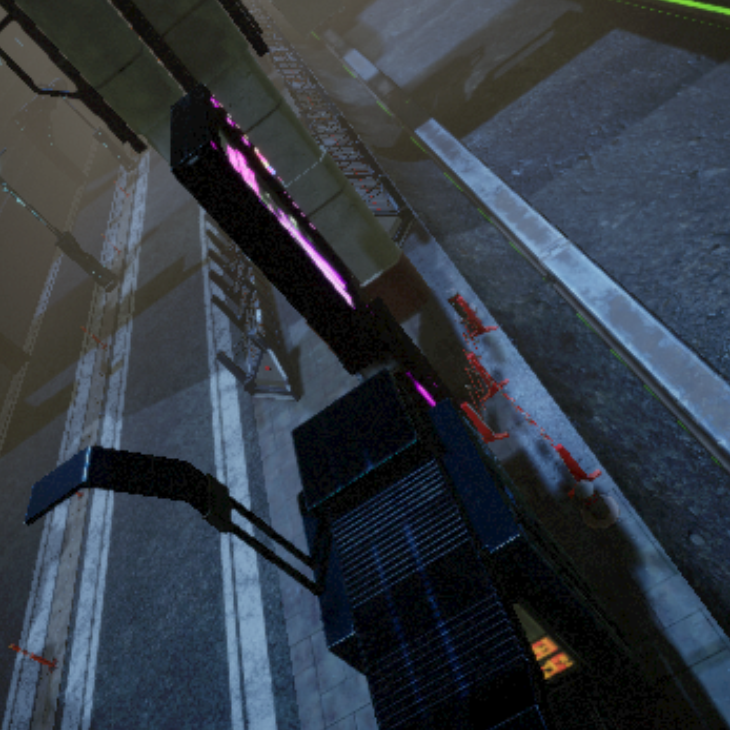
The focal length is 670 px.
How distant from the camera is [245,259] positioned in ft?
53.4

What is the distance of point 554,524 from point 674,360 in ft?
9.79

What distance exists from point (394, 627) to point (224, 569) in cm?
719

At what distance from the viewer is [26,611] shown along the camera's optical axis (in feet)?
45.8

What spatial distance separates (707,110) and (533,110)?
15.4 ft

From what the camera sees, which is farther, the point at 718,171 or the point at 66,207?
the point at 66,207

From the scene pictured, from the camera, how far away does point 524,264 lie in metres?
13.7

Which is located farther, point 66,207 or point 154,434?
point 66,207

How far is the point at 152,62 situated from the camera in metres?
9.43

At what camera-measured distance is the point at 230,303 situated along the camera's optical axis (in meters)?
17.5

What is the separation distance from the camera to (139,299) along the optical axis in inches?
832

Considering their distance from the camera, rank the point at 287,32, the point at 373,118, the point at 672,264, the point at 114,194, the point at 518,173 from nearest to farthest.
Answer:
the point at 672,264 → the point at 518,173 → the point at 373,118 → the point at 114,194 → the point at 287,32

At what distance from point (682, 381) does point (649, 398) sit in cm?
95

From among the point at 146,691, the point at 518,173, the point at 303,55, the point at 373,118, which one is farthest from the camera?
the point at 303,55

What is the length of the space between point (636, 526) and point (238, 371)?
8.31 m

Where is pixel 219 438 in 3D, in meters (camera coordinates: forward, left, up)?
(13.98, 3.05, -1.46)

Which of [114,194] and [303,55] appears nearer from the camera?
[303,55]

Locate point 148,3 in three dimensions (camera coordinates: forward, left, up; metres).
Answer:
(8.71, 3.01, 5.02)

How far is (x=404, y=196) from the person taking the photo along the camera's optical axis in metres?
16.2

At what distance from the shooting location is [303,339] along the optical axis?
14520 mm

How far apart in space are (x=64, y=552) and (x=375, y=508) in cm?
1125

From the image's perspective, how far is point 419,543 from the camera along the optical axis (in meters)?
5.36

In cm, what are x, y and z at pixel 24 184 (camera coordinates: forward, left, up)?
(3163, 1692, 902)
